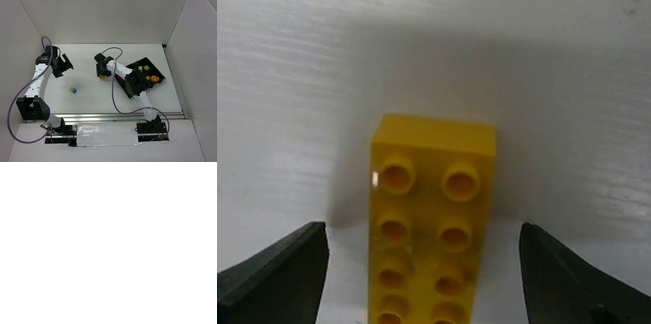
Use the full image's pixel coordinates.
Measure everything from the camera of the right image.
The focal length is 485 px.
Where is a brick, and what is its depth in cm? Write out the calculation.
Position in the image: (432, 223)
Edges: (369, 220), (484, 233)
Span in the image = √((484 − 369)² + (233 − 220)²) = 116 px
Actual span ≈ 3.0 cm
Distance from the camera = focal length × actual span / span in the image = 485 × 3.0 / 116 = 12.5 cm
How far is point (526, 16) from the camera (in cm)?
11.9
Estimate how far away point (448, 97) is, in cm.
13.0
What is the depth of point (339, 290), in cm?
16.5
